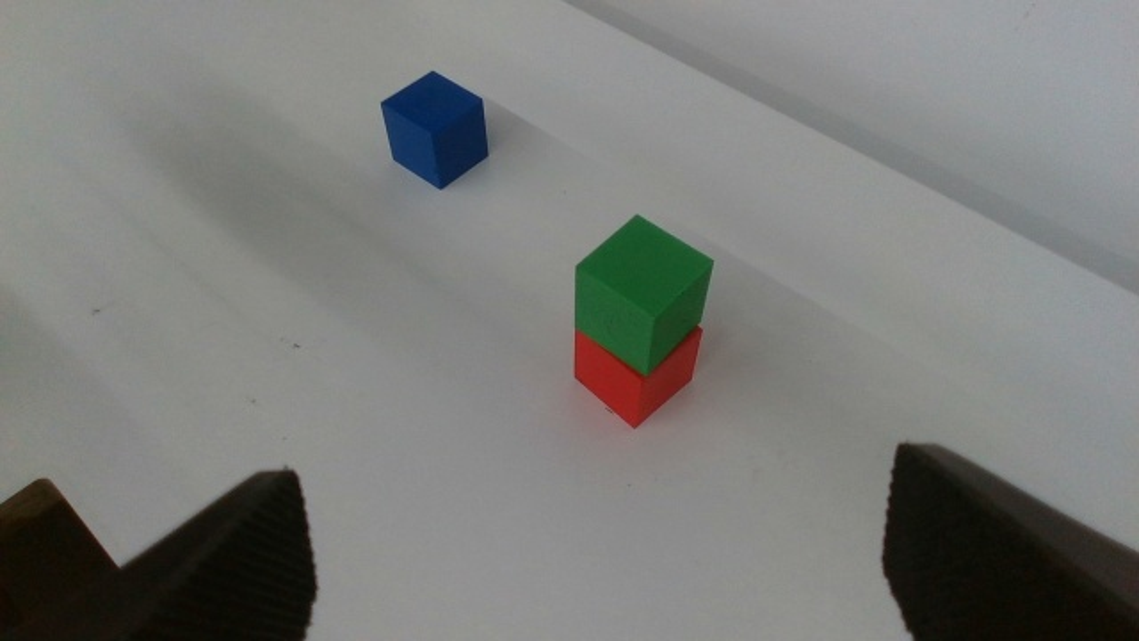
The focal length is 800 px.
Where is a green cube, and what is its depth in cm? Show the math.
Pixel: (643, 275)
Edges: (602, 344), (677, 240)
Span in pixels = sqrt((677 - 602)^2 + (344 - 240)^2) = 128 px
True span ≈ 6.5 cm
Distance = focal length * true span / span in pixels = 800 * 6.5 / 128 = 40.6 cm
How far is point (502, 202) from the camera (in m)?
0.556
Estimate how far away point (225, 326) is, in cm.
48.6
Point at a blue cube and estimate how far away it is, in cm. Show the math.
Pixel: (433, 114)
Edges: (409, 86), (465, 171)
Span in pixels = sqrt((465 - 409)^2 + (171 - 86)^2) = 102 px
True span ≈ 6.7 cm
Distance = focal length * true span / span in pixels = 800 * 6.7 / 102 = 52.5 cm
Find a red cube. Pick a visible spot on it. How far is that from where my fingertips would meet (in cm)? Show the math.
Where the fingertips would meet: pixel (607, 541), depth ≈ 11.9 cm
Red cube: pixel (634, 392), depth ≈ 42.4 cm
Ahead = object depth - fingertip depth = 42.4 - 11.9 = 30.5 cm
Right of the fingertips ≈ 3.3 cm
Down from the fingertips ≈ 0.4 cm
Distance = sqrt(ahead^2 + right^2 + down^2) = sqrt(30.5^2 + 3.3^2 + 0.4^2) = 30.7 cm
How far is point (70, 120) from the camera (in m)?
0.599
